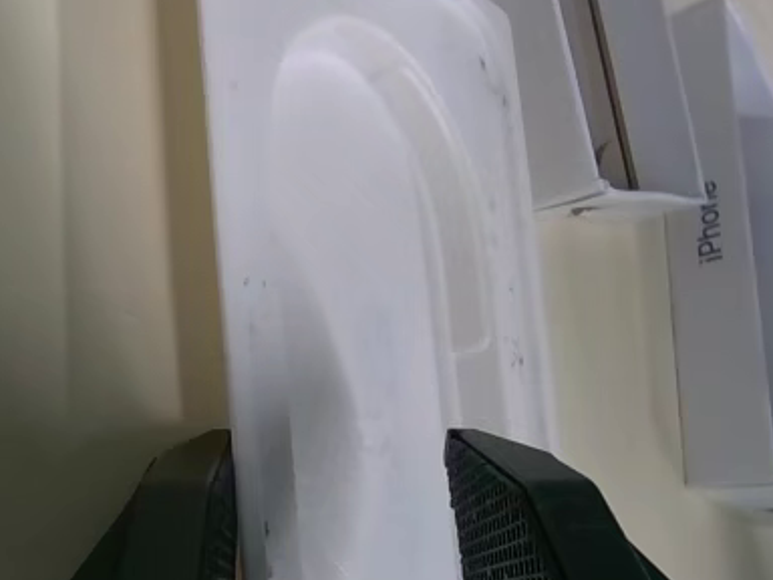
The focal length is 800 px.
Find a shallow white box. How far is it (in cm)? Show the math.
Position in the image: (755, 425)
Opposite edges: (707, 1), (764, 514)
Apparent span = √((764 - 707)² + (514 - 1)²) = 516 px
Real span ≈ 20.3 cm
Depth = focal length · real span / apparent span = 800 · 20.3 / 516 = 31.5 cm
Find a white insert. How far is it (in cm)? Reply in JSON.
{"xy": [371, 182], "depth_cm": 15.5}
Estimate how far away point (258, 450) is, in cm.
10.3
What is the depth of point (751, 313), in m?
0.29
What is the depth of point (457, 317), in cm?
16.3
